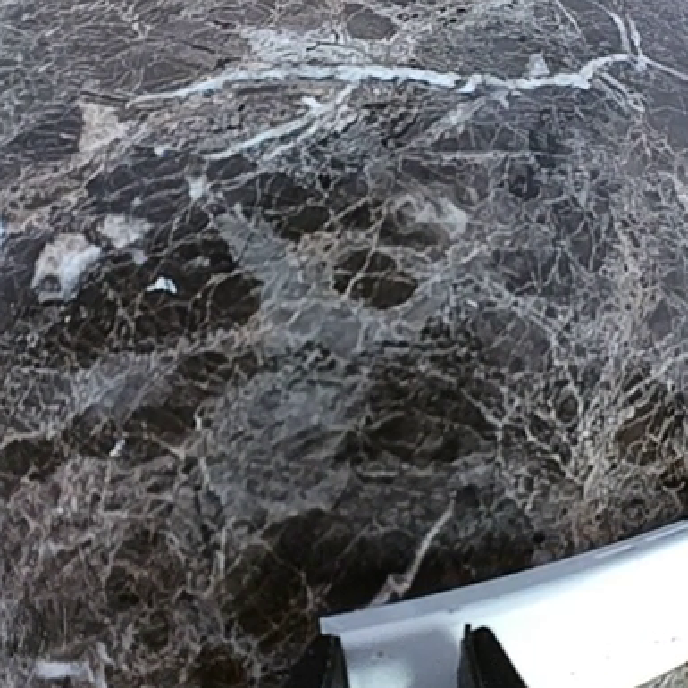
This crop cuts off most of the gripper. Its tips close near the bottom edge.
For the white bar at (637, 606), what's the left/right correction for the gripper? A rough figure will do. 2 inches to the right
Let me know the depth of the white bar at (637, 606). A rough figure will do. 4 inches
